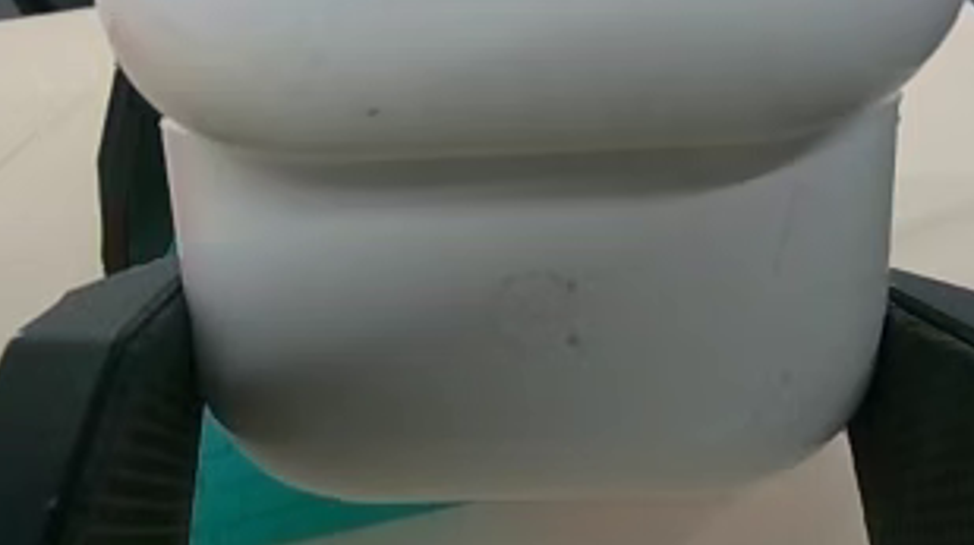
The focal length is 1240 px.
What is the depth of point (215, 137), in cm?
8.1
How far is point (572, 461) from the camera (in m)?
0.09
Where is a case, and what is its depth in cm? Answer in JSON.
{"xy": [537, 124], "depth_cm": 7.6}
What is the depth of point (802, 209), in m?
0.08
